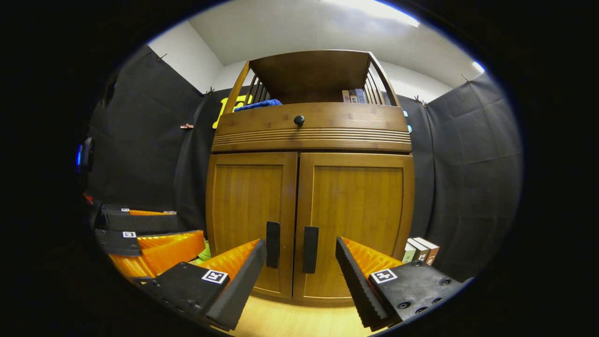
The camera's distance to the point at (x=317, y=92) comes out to 86.4 cm.
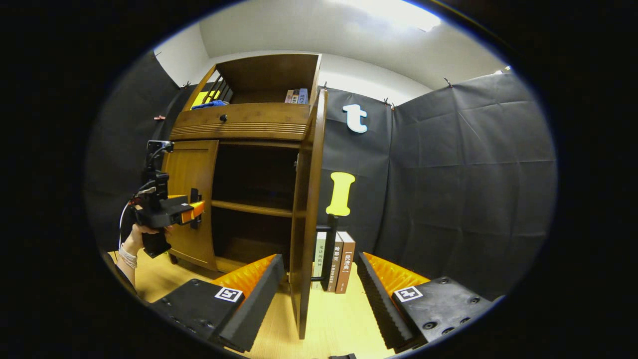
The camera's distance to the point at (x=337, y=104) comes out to 117.3 cm.
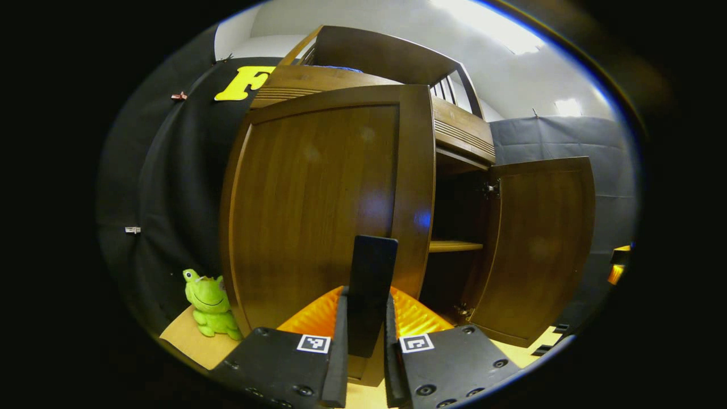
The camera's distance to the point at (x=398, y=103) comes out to 16.5 cm.
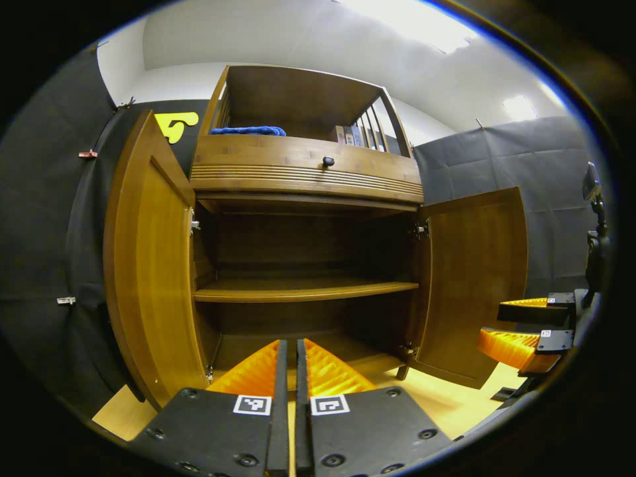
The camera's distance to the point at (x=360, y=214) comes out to 69.0 cm.
